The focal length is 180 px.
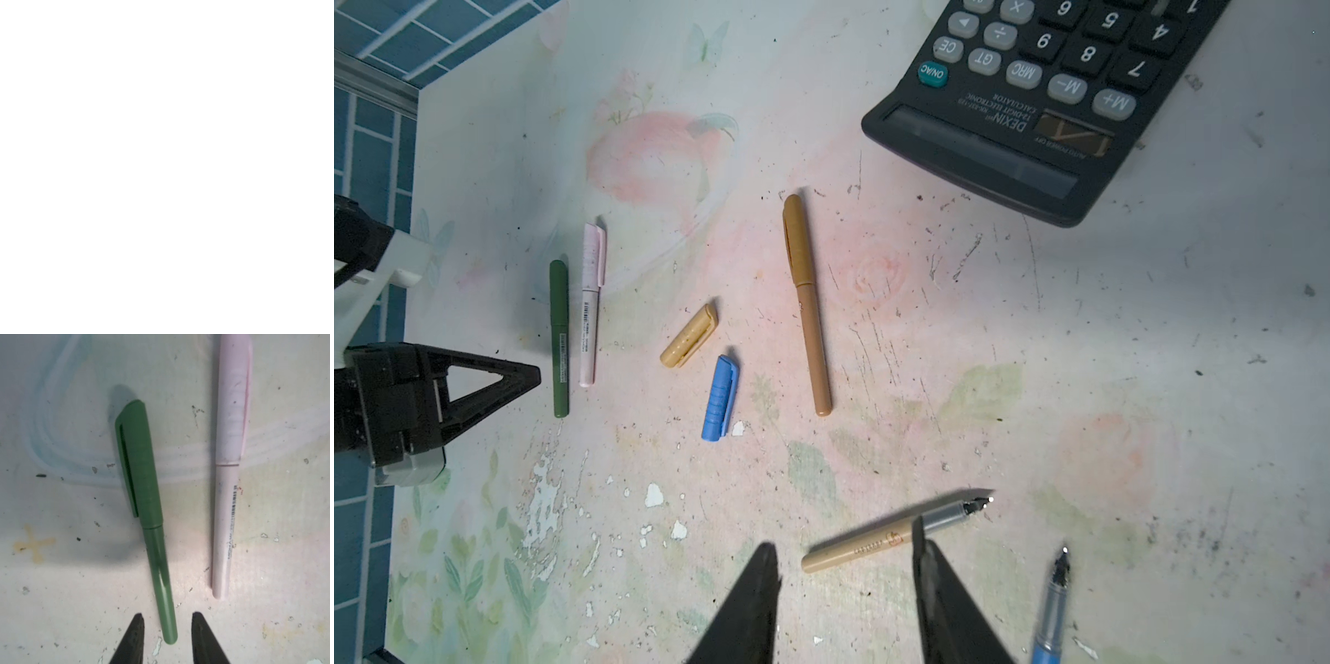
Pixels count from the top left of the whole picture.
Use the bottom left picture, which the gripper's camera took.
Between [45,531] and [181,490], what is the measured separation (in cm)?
8.3

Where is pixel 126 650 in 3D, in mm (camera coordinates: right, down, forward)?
(-15, 53, 66)

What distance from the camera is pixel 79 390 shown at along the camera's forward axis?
9.7cm

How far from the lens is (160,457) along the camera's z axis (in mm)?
105

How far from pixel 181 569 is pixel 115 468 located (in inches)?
2.81

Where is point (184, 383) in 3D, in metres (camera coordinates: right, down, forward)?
(0.010, -0.055, 0.100)

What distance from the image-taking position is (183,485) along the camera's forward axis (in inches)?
4.28

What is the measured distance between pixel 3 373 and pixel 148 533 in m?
0.101

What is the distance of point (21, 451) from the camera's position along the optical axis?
0.328 ft

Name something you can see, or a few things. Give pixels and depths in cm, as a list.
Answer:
- pale pink pen [229, 477]: 10.2 cm
- green pen [146, 517]: 10.2 cm

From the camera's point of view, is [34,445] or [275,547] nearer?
[34,445]

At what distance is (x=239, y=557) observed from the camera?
120 millimetres

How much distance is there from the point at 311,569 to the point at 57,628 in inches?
7.08

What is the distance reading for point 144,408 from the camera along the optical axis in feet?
0.316

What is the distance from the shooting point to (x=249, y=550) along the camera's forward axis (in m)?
0.120

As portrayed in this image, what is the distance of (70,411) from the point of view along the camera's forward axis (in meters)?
0.098

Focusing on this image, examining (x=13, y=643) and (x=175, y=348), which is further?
(x=13, y=643)
